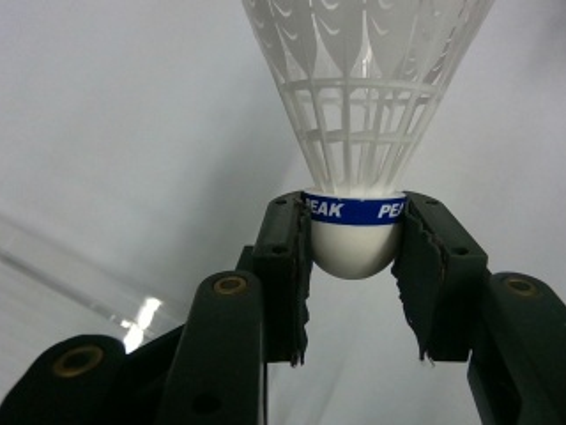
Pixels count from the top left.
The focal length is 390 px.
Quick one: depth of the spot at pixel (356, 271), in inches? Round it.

4 inches

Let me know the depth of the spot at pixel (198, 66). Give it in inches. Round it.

11 inches

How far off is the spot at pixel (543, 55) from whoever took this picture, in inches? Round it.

10 inches

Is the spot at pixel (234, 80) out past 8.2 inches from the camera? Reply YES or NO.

YES

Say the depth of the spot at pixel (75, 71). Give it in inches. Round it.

11 inches

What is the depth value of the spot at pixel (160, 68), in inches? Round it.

11 inches

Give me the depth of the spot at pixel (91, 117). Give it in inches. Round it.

11 inches

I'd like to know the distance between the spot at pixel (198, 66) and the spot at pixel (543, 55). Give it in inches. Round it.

10 inches

